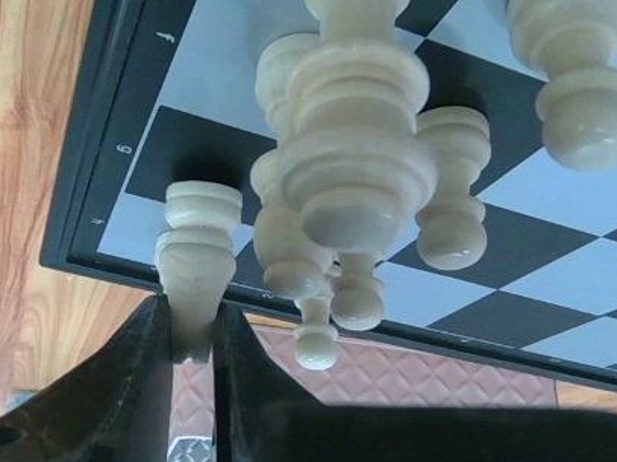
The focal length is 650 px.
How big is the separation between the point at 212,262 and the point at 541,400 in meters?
0.215

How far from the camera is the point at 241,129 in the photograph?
129 mm

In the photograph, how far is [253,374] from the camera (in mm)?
95

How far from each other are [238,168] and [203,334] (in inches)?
1.43

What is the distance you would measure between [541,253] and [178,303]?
9.2 cm

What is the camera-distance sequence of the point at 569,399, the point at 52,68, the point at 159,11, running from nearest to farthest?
the point at 159,11 < the point at 52,68 < the point at 569,399

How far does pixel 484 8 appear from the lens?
0.102 meters

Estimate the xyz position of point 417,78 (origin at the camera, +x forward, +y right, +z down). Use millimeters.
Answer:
(70, 11, -16)

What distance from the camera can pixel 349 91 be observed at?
6.7cm

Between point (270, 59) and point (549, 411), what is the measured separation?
0.273ft

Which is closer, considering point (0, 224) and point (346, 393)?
point (0, 224)

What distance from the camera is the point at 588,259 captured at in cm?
17.2

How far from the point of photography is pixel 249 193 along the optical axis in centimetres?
14.9

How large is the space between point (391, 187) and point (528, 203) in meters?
0.094

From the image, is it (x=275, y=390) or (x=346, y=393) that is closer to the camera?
(x=275, y=390)

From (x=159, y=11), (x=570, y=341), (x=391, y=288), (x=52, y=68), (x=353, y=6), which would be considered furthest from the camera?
(x=570, y=341)

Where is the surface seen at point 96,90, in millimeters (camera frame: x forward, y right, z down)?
(119, -40, -27)

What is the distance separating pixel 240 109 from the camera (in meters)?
0.124

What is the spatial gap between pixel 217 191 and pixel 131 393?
0.060 meters

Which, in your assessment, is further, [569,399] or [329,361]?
[569,399]

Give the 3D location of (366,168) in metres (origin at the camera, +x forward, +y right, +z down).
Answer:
(0.063, 0.005, -0.006)

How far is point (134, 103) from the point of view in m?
0.123

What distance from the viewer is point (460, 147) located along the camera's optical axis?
0.392 ft
